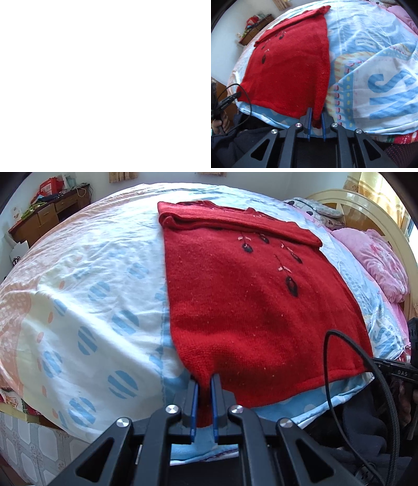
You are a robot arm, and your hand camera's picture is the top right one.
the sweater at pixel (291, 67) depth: 5.7 inches
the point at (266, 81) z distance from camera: 6.5 inches
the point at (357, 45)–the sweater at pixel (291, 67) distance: 5.2 inches
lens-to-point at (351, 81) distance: 4.2 inches
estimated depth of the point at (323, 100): 4.2 inches
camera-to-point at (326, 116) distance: 3.7 inches
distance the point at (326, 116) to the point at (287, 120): 3.2 inches
